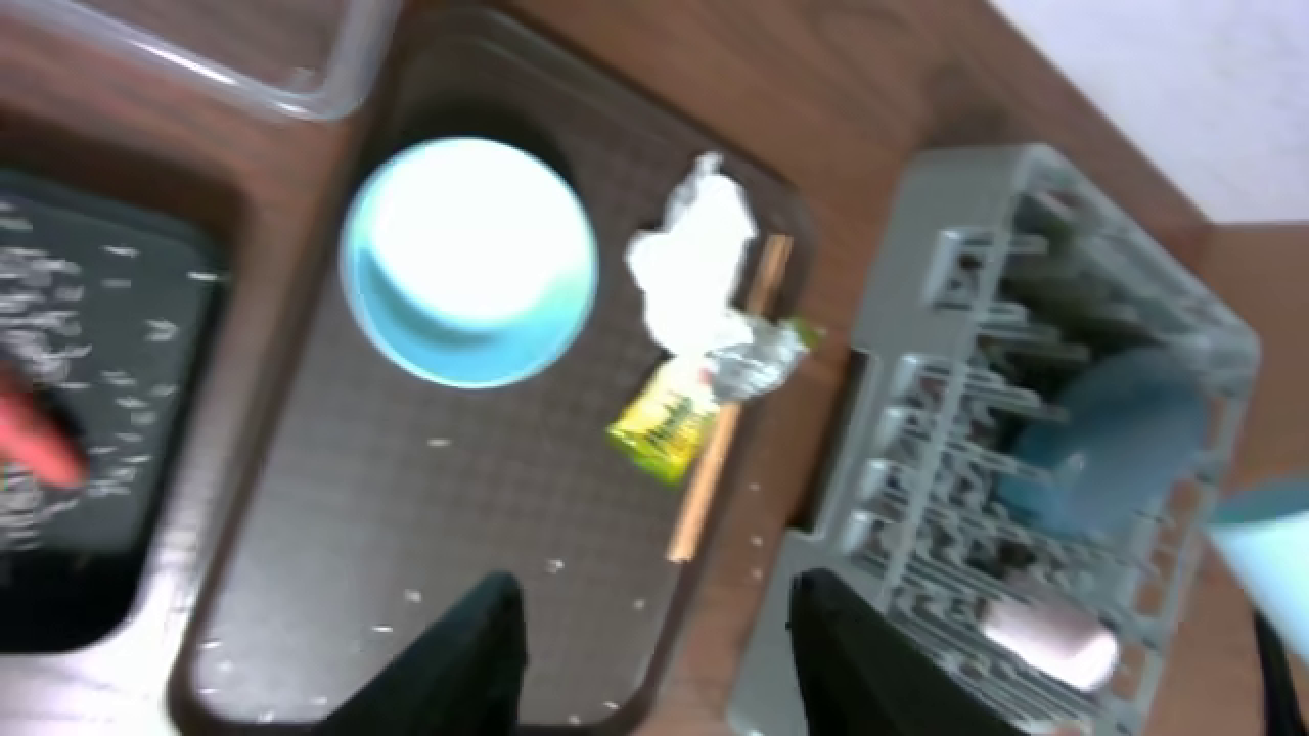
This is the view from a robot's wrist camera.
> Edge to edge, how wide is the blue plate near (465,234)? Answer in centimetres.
12.4
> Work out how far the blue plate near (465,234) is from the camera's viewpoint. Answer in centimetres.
35.8
